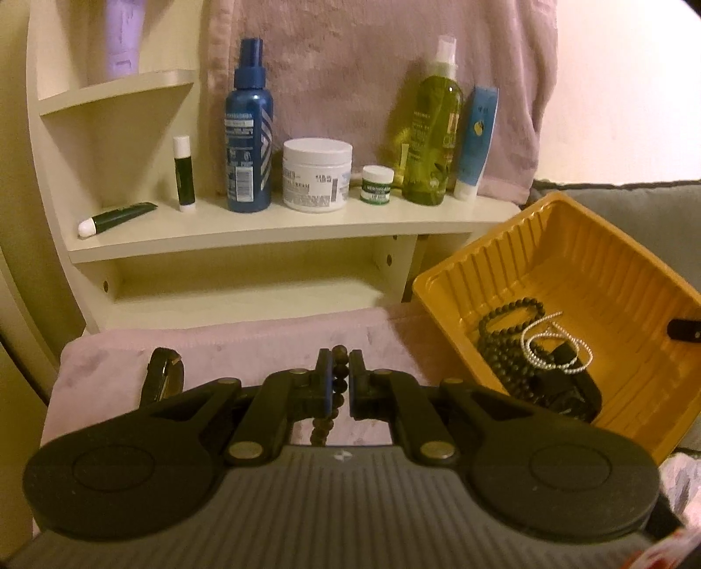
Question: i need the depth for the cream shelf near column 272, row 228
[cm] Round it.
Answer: It's roughly 26 cm from the lens.

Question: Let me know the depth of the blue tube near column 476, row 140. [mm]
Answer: Roughly 323 mm from the viewpoint.

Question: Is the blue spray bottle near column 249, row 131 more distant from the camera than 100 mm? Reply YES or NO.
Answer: YES

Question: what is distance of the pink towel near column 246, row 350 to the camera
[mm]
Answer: Somewhere near 268 mm.

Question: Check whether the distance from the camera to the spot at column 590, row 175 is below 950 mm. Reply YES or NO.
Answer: YES

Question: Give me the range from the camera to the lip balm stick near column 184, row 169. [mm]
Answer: That's 250 mm.

